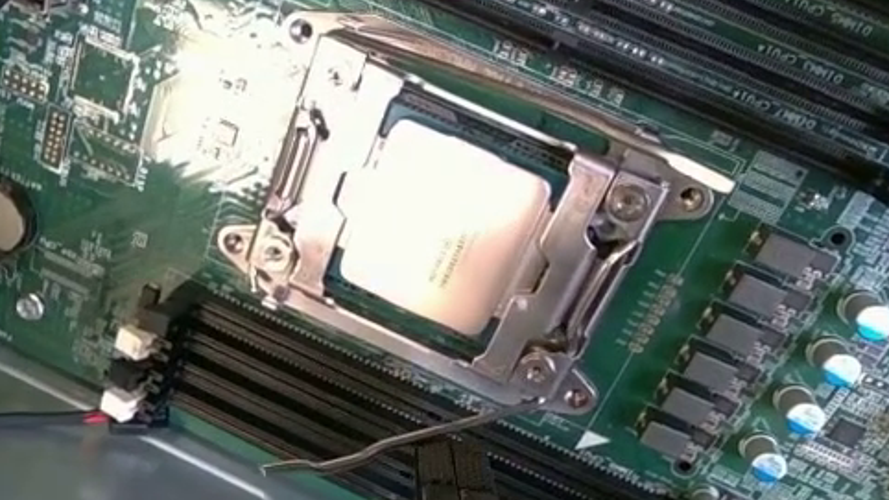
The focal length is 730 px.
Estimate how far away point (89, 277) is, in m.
0.199
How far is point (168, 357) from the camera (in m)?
0.186
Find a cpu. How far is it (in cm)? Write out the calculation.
Pixel: (443, 231)
Endpoints: (394, 302), (472, 146)
Apparent span = sqrt((472 - 394)**2 + (302 - 146)**2) = 174 px
Actual span ~ 4.1 cm
Distance = focal length * actual span / apparent span = 730 * 4.1 / 174 = 17.2 cm
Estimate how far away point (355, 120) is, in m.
0.160
